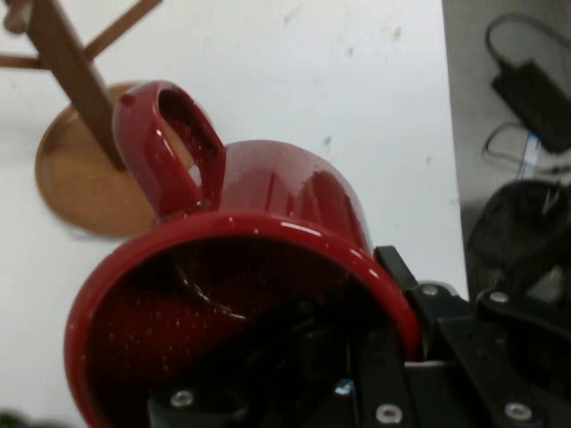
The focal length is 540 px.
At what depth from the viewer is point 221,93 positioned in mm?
479

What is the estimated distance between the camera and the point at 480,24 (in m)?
1.296

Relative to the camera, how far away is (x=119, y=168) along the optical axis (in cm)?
43.1

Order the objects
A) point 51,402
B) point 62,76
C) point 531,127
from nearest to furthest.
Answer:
point 62,76 → point 51,402 → point 531,127

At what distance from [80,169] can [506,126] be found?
101.8 centimetres

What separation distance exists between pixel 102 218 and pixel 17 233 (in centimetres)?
7.3

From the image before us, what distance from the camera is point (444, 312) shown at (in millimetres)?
136

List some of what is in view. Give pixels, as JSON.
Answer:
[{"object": "loop handle", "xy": [146, 150]}]

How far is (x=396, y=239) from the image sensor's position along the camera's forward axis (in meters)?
0.423

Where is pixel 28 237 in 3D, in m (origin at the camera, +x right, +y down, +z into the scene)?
(-0.203, 0.019, 0.431)

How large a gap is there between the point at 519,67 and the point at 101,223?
1.110m

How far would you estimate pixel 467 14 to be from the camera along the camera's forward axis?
1309mm

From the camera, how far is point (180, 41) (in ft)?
1.649

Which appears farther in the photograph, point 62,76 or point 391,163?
point 391,163

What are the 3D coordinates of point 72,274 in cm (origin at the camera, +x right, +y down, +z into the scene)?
(-16.4, 4.7, 41.8)

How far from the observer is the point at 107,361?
15.8 cm

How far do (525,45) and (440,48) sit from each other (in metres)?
0.913

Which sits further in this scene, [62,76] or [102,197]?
[102,197]
